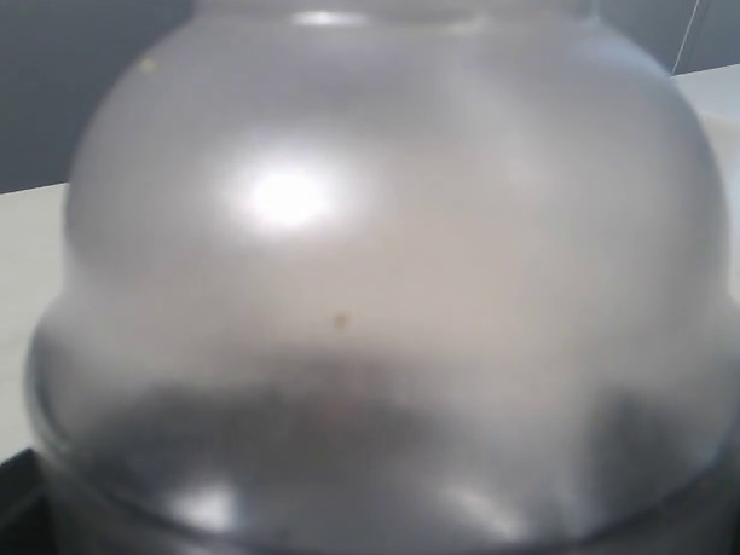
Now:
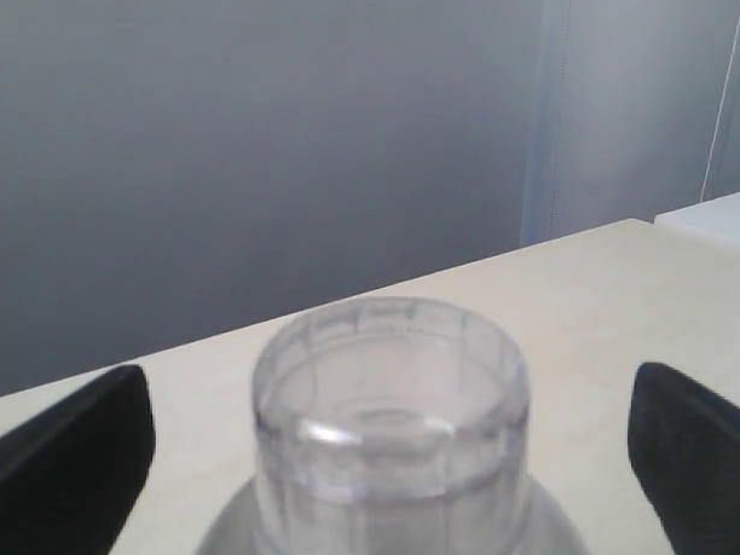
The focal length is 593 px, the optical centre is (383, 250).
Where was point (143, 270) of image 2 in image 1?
[64, 108]
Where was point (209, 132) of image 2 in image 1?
out of view
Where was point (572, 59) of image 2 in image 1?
out of view
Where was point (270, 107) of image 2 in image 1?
out of view
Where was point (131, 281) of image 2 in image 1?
[51, 119]
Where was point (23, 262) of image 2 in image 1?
out of view
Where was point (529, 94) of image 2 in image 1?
out of view
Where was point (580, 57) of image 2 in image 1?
out of view
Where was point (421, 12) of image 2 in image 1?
out of view
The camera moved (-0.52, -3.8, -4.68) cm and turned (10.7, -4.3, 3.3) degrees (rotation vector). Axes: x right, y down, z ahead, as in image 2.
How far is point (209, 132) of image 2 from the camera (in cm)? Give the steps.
Match in image 1: out of view, so can't triangulate
Depth ≈ 80.1 cm
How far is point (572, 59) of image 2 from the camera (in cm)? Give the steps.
Match in image 1: out of view, so can't triangulate
Depth ≈ 111.1 cm
